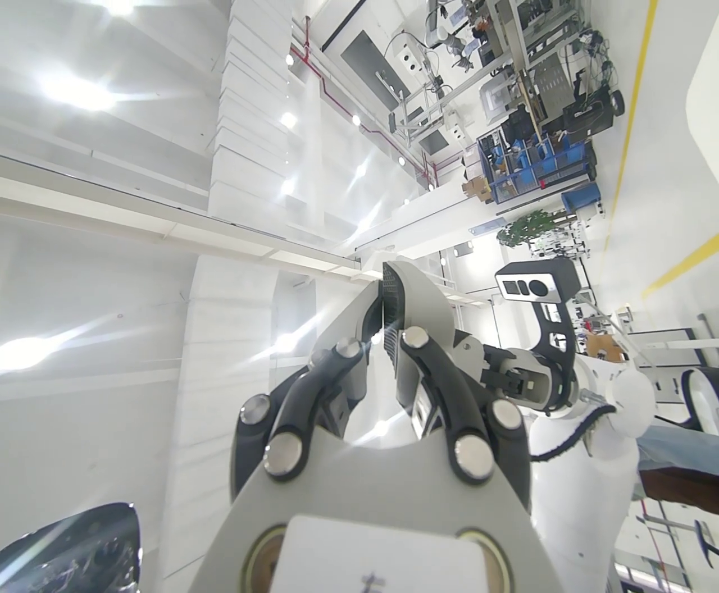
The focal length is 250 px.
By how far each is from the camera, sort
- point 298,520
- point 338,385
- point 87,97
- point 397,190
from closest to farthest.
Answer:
point 298,520
point 338,385
point 87,97
point 397,190

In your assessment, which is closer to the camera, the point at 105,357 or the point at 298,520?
the point at 298,520

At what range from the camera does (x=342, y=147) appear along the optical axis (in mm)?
6478

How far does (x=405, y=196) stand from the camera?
723.7 cm

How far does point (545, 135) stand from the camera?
331.9 centimetres

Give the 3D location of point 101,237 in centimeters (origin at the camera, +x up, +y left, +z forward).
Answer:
(60.4, 418.3, 375.3)

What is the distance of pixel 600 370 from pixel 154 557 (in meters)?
5.963

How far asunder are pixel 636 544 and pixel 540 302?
24.630ft

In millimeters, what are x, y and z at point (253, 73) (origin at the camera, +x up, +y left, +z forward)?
(3736, 2343, 4582)

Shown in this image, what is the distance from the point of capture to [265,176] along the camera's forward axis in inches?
178.94

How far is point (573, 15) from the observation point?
101.85 inches

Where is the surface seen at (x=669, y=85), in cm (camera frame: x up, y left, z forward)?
(129.1, -194.1, 166.6)

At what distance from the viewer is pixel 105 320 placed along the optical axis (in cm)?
364.6

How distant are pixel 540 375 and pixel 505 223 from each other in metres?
5.248

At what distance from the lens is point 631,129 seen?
2425 mm

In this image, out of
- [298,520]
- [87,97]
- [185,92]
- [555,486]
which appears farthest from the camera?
[185,92]

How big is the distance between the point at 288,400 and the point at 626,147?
3956 mm

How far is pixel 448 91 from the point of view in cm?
377.8

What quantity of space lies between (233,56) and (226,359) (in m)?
5.245

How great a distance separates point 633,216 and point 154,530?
24.861ft

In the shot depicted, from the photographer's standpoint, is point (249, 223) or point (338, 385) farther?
point (249, 223)

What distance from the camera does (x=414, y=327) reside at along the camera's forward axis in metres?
0.095
